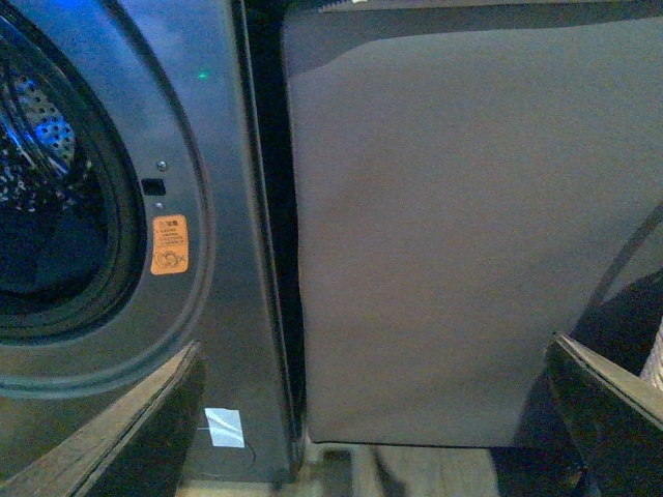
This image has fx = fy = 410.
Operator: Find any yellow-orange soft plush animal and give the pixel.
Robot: No yellow-orange soft plush animal in view, so I can't say.
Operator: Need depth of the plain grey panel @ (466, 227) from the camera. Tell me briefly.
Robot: 0.331 m from the camera.
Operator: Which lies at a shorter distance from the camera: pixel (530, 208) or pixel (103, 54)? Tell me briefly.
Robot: The closer one is pixel (103, 54).
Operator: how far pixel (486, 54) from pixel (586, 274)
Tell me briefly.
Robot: It comes to 0.207 m.
